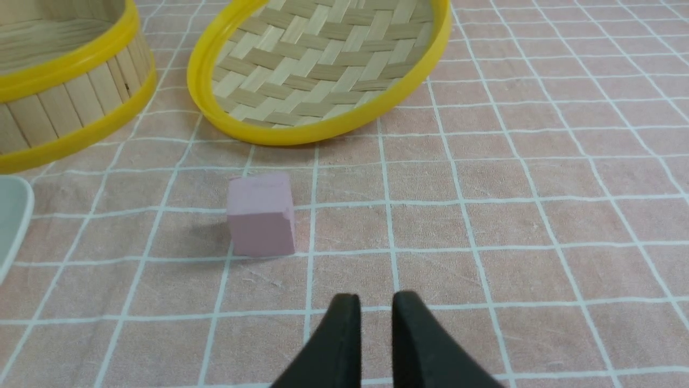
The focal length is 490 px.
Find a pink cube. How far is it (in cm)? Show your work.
Location: (259, 193)
Opposite edges: (257, 175), (264, 256)
Span in the image = √((264 - 257)² + (256 - 175)²) = 81 px
Actual span ≈ 4.8 cm
Depth = focal length × actual span / span in the image = 490 × 4.8 / 81 = 29.0 cm
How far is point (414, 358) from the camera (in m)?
0.09
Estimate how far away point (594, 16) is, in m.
0.53
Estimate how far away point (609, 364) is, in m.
0.23
